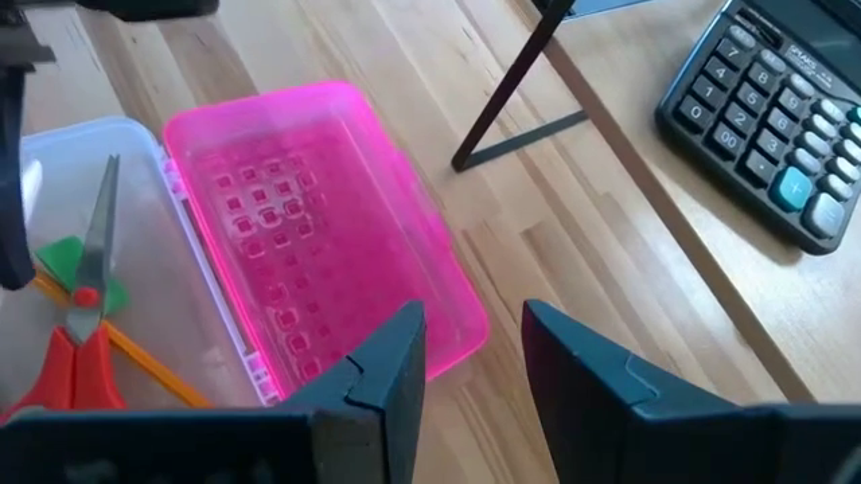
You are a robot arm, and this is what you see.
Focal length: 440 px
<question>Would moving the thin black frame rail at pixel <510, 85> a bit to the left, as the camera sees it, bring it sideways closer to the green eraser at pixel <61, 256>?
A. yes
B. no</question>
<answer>A</answer>
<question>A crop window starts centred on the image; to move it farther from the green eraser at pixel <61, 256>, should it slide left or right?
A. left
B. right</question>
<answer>B</answer>
